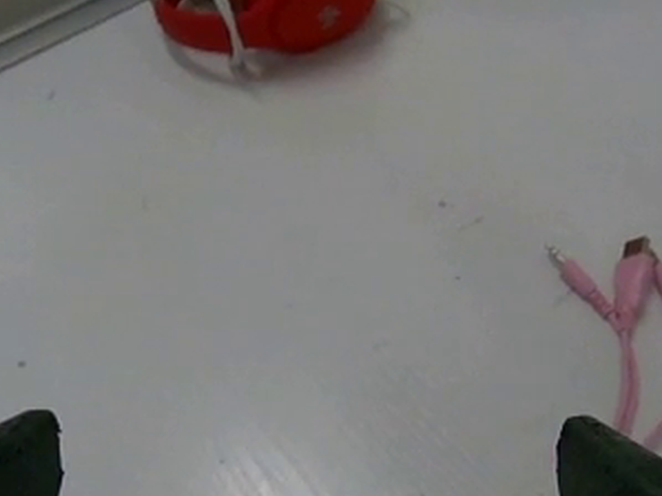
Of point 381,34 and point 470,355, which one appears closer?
point 470,355

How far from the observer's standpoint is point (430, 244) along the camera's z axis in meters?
0.443

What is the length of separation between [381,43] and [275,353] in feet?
0.763

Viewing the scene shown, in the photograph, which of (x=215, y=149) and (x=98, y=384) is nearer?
(x=98, y=384)

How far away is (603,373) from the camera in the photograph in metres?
0.382

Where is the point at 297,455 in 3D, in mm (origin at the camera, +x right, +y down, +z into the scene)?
(-15, 91, 377)

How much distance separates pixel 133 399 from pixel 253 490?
0.258 feet

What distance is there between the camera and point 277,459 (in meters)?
0.376

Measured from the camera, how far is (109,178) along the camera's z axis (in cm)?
50.8

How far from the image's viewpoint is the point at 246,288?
0.441 meters

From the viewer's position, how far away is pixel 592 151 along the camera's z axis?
46.9 cm

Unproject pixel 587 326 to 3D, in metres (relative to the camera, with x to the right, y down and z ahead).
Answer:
(0.118, 0.037, 0.399)

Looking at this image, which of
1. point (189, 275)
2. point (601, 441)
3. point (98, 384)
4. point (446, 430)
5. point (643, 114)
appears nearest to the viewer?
point (601, 441)

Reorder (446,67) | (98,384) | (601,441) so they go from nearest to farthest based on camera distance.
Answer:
(601,441), (98,384), (446,67)

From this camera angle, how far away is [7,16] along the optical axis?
66.6 cm

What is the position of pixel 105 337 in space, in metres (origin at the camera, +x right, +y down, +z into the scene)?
(-0.113, 0.045, 0.433)

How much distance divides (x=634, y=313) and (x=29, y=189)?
1.120ft

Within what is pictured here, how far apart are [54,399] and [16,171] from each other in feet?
0.555

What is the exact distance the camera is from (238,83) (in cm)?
54.7

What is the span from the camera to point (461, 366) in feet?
1.293

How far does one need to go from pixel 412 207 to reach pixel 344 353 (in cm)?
9.6

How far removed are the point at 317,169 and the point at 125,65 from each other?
16.9cm

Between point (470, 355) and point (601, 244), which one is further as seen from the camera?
point (601, 244)
